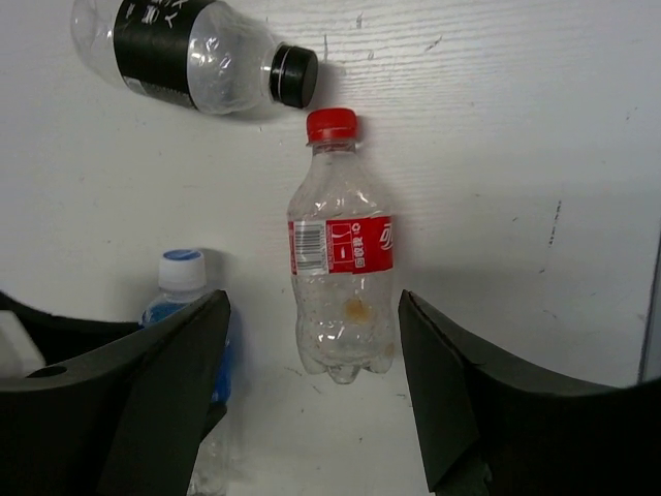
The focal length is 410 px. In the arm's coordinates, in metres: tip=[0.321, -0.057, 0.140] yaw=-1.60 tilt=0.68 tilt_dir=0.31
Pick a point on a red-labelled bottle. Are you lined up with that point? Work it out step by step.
Red-labelled bottle: at (338, 214)
Going straight down, the gripper lands at: (358, 248)
Gap right in the picture ≈ -0.013 m
Gap up in the picture ≈ 0.018 m
Picture right, in the arm's axes = (cos(yaw), sin(yaw)) = (cos(-1.60), sin(-1.60)) = (-0.029, -1.000)
Picture up, in the arm's axes = (-sin(yaw), cos(yaw)) = (1.000, -0.029)
Move = gap right × picture right + gap up × picture up = -0.013 × (-0.029, -1.000) + 0.018 × (1.000, -0.029) = (0.018, 0.012) m
Target = tip + move = (0.321, -0.057) + (0.018, 0.012) = (0.339, -0.045) m
Length of the move = √(0.018² + 0.012²) = 0.022 m
Lined up (within 0.02 m)? 0.022 ≥ 0.02, so no
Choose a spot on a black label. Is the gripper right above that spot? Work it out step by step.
Black label: at (152, 28)
Going straight down, the gripper lands at: (358, 248)
Gap right in the picture ≈ -0.107 m
Gap up in the picture ≈ 0.113 m
Picture right, in the arm's axes = (cos(yaw), sin(yaw)) = (cos(-1.60), sin(-1.60)) = (-0.029, -1.000)
Picture up, in the arm's axes = (-sin(yaw), cos(yaw)) = (1.000, -0.029)
Move = gap right × picture right + gap up × picture up = -0.107 × (-0.029, -1.000) + 0.113 × (1.000, -0.029) = (0.116, 0.104) m
Target = tip + move = (0.321, -0.057) + (0.116, 0.104) = (0.437, 0.047) m
Length of the move = √(0.116² + 0.104²) = 0.156 m
Lined up (within 0.02 m)? 0.156 ≥ 0.02, so no
